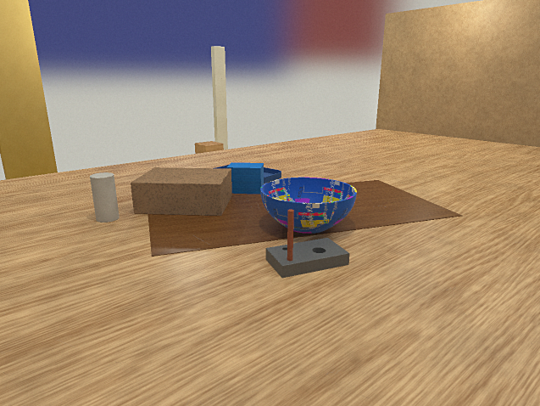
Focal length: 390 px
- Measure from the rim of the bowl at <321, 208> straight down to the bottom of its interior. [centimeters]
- 5.1 cm
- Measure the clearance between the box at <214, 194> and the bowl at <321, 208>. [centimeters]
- 6.6 cm
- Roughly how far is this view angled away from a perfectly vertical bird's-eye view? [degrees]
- 72°
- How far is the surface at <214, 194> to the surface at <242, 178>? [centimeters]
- 12.4 cm
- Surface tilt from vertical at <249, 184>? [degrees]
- 0°
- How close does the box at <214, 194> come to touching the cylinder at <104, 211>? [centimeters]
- 2.2 cm
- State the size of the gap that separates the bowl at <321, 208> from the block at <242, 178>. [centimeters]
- 10.3 cm
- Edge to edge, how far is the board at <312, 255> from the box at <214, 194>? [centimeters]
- 16.1 cm
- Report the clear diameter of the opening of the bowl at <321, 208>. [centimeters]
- 12.7 cm
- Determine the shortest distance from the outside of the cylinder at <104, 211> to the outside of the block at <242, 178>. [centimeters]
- 19.6 cm
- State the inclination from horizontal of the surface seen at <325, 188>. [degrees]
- 75°
